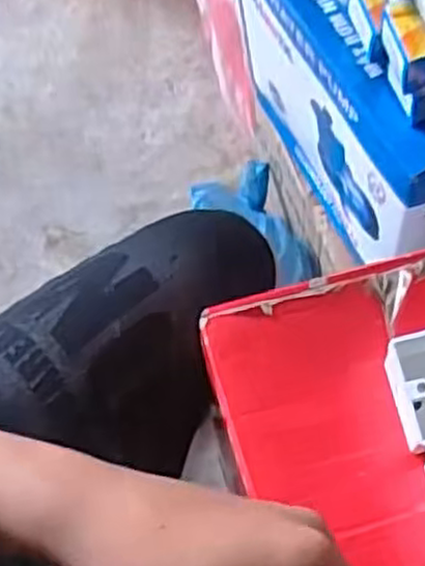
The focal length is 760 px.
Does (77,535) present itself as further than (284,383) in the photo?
No

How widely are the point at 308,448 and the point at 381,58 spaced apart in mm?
350

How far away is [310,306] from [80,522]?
0.244 metres

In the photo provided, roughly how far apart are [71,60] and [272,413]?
3.103 ft

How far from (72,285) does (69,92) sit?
2.488 feet

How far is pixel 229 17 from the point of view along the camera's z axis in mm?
1037

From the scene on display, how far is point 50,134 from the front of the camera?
1.191 metres

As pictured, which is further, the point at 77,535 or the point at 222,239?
the point at 222,239

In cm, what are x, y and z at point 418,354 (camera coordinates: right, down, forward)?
(12.7, 4.4, 45.7)

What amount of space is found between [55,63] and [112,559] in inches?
43.50

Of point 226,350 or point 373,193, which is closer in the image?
point 226,350

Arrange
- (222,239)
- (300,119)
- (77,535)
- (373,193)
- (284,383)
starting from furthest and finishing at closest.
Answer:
1. (300,119)
2. (373,193)
3. (222,239)
4. (284,383)
5. (77,535)

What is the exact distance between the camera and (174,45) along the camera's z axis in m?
1.234

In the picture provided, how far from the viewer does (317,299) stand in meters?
0.465

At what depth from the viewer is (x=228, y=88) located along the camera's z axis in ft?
3.821

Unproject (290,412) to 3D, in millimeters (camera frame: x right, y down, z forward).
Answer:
(46, 76, 438)

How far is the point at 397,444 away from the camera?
17.28 inches

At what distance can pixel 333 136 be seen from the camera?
727 mm

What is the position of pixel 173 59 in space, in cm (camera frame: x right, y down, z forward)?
(-5.4, -32.8, 123.3)

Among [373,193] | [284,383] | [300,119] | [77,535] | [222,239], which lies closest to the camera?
[77,535]

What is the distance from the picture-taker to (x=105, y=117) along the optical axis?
120.6cm

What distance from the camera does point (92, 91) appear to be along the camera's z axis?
4.022 feet

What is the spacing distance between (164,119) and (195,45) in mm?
122
